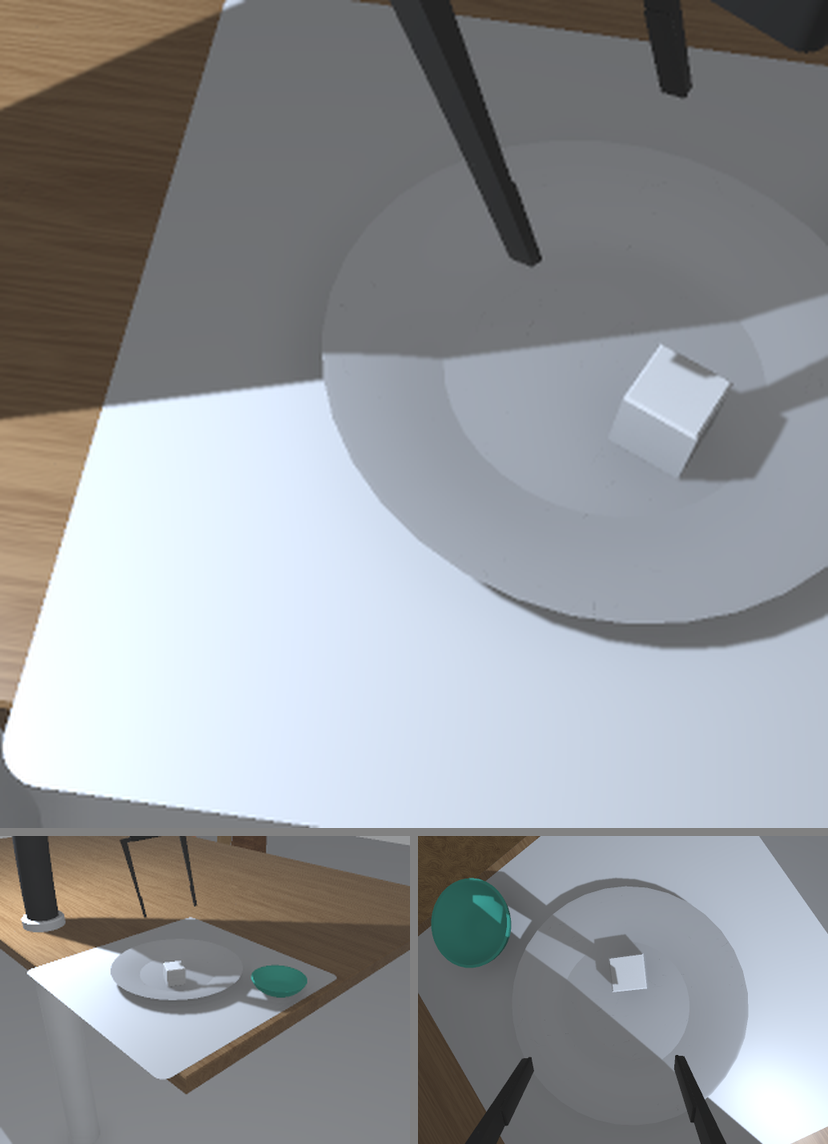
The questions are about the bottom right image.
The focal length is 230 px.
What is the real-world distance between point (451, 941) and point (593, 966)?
0.162 metres

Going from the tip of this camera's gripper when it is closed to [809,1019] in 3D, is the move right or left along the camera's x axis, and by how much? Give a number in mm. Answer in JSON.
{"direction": "right", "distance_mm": 183}

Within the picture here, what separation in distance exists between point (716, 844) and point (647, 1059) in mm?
219

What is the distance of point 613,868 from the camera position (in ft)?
0.789

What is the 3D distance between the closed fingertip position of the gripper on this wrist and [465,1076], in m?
0.232

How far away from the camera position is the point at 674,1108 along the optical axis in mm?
222

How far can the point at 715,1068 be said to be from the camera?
0.216 m

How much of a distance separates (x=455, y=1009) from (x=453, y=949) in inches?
2.79

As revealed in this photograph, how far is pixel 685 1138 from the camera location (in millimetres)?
238

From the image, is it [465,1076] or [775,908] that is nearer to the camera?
[775,908]

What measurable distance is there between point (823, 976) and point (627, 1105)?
21.9 centimetres

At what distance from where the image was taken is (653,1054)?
0.236 metres

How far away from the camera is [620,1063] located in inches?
9.52

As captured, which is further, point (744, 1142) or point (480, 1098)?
point (480, 1098)

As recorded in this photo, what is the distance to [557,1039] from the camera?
248 millimetres

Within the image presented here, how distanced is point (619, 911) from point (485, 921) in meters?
0.153

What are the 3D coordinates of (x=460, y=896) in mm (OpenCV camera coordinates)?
(-175, -102, 253)

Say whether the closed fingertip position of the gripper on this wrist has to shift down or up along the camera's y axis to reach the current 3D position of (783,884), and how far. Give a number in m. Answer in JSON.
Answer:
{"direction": "up", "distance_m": 0.139}

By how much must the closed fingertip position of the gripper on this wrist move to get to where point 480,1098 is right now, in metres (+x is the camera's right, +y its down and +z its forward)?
(-0.156, 0.085, 0.138)

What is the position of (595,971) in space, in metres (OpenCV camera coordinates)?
(-0.028, -0.020, 0.243)

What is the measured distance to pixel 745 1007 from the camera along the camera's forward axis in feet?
0.683

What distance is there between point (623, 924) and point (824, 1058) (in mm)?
225

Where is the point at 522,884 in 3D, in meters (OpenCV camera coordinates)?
(-0.110, -0.115, 0.257)

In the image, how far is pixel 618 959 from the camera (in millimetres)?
207
